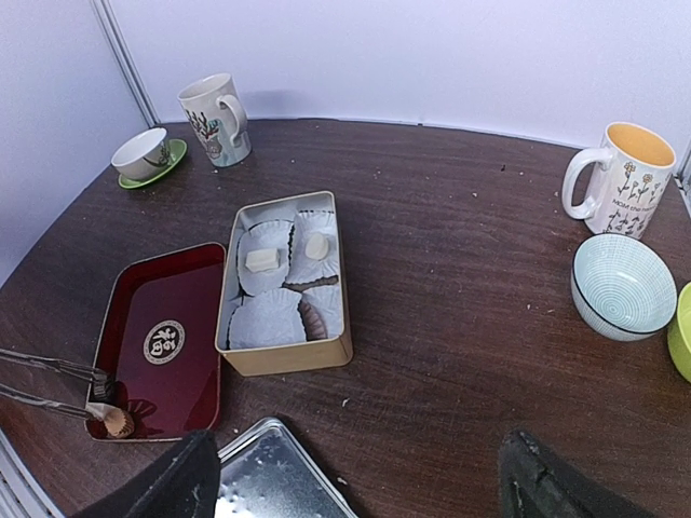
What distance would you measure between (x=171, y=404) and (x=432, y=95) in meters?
0.57

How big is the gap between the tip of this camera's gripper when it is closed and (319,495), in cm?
20.2

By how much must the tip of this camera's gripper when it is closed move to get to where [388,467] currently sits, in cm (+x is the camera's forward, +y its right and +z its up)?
(16.2, 2.7, -11.1)

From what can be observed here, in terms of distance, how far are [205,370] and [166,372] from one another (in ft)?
0.16

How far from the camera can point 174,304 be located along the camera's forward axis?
0.40 m

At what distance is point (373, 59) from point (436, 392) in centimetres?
50.7

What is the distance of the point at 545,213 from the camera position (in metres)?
0.41

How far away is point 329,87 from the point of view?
611 mm

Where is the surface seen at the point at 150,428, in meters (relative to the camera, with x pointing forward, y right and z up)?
(0.294, -0.196, -0.168)

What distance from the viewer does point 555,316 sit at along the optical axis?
31.4 centimetres

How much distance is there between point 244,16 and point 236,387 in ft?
2.00

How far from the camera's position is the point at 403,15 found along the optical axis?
1.533 feet

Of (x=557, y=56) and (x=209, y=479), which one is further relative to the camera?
(x=557, y=56)

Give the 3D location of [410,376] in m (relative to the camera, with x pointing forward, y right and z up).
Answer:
(0.304, 0.052, -0.104)

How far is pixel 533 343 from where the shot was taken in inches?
11.86

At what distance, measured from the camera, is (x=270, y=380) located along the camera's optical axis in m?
0.32

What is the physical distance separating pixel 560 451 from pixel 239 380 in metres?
0.29

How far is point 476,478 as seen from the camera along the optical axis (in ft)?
0.77

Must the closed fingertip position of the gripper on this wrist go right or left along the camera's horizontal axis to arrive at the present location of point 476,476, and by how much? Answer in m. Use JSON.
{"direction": "right", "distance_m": 0.095}

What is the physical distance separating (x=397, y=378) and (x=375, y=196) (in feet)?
0.80

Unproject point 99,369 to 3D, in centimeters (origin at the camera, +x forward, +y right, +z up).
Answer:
(32.9, -28.0, -12.6)

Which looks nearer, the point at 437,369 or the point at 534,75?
the point at 437,369

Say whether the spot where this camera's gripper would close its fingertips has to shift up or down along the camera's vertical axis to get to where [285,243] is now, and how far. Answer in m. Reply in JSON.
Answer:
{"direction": "up", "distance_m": 0.070}

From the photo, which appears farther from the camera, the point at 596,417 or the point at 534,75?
the point at 534,75

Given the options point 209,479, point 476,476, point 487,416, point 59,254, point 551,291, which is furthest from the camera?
point 59,254

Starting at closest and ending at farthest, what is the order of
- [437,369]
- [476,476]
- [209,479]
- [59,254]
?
[209,479] < [476,476] < [437,369] < [59,254]

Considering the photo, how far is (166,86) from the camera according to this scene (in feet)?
2.42
